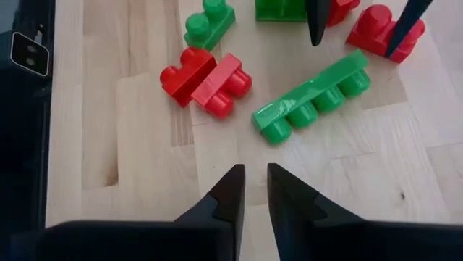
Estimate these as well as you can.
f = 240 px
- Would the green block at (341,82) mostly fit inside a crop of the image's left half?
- No
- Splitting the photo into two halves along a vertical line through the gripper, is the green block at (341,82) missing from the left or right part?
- Left
